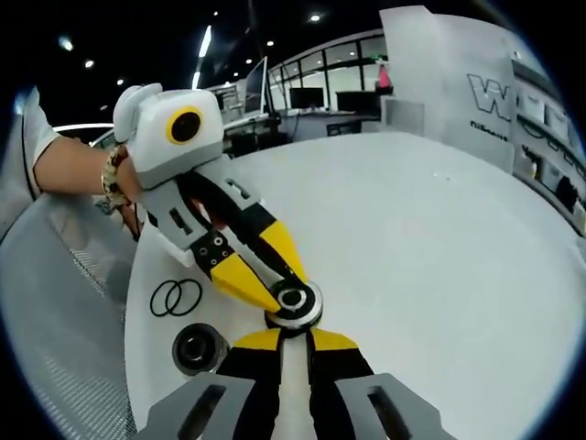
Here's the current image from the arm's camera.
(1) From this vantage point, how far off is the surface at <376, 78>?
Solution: approx. 2249 millimetres
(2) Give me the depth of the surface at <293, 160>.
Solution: approx. 442 millimetres
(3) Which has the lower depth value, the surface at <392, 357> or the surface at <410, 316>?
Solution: the surface at <392, 357>
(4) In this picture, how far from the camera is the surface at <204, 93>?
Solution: approx. 94 millimetres
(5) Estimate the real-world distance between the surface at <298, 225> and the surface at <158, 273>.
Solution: approx. 177 millimetres
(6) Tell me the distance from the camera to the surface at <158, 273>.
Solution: approx. 183 millimetres
